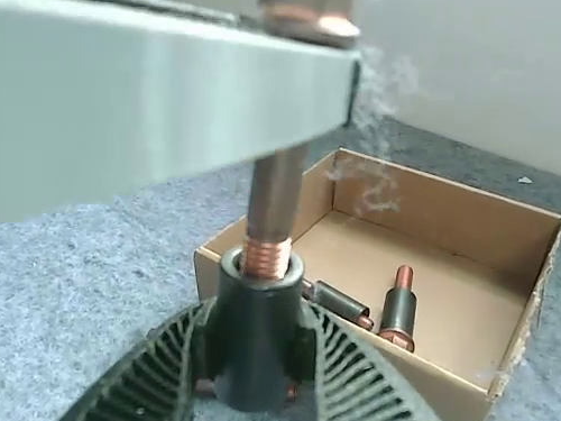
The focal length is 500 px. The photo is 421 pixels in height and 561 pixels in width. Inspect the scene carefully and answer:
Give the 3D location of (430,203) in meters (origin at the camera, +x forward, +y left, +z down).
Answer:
(0.332, -0.099, -0.004)

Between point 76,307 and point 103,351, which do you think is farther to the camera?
point 76,307

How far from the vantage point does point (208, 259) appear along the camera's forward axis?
0.829 feet

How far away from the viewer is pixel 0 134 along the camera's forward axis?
43mm

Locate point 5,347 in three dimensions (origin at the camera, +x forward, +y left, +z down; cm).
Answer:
(26.9, 14.5, 7.2)

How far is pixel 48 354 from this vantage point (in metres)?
0.266

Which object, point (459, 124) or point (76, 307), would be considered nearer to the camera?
point (76, 307)

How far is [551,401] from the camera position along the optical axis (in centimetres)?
24.6

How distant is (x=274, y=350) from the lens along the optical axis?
0.110 meters

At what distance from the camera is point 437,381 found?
0.197m

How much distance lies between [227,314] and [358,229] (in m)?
0.260

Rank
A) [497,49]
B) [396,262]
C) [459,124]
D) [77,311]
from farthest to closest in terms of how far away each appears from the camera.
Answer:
[459,124] > [497,49] > [396,262] > [77,311]

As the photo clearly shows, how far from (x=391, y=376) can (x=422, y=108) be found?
0.447 metres

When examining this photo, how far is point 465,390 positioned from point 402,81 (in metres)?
0.375

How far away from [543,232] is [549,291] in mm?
41

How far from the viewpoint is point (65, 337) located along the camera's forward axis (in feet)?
0.905

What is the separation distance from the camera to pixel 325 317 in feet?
0.383

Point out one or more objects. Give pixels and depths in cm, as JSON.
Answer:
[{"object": "dark cylindrical sleeve", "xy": [253, 320], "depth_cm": 10.6}]
